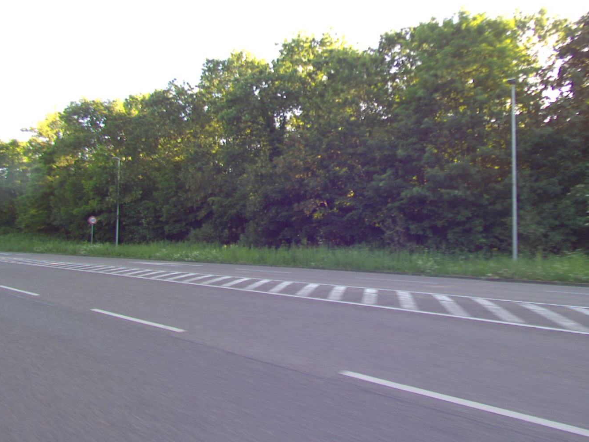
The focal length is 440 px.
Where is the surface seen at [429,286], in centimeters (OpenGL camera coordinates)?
(404, -190, -1293)

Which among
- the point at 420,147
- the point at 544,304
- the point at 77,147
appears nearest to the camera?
the point at 544,304

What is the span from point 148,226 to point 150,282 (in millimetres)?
30450

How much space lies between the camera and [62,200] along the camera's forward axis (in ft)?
165

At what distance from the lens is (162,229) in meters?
41.4

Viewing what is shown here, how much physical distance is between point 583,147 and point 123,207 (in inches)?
1433

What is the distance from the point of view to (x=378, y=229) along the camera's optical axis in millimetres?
26886

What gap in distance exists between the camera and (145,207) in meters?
43.2

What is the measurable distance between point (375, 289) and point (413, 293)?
3.94 feet

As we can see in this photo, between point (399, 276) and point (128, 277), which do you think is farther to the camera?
point (399, 276)

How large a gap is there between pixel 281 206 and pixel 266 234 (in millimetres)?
2393

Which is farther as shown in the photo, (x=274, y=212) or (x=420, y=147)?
(x=274, y=212)

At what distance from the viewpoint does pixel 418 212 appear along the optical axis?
85.1 feet

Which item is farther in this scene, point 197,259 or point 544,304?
point 197,259

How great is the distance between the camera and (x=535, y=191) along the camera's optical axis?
21306 millimetres

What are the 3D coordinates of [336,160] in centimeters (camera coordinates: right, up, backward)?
(266, 372, -2774)

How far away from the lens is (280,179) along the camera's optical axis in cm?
3105

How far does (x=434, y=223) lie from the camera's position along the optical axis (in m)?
22.8

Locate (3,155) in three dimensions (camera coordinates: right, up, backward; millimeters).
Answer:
(-44631, 9782, -71134)

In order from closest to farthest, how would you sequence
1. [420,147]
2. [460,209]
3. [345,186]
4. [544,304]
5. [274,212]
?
[544,304] < [420,147] < [460,209] < [345,186] < [274,212]

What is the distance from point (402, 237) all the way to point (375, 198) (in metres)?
2.56

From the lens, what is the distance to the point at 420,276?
17.4 m

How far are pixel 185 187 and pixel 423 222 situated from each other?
74.3 feet
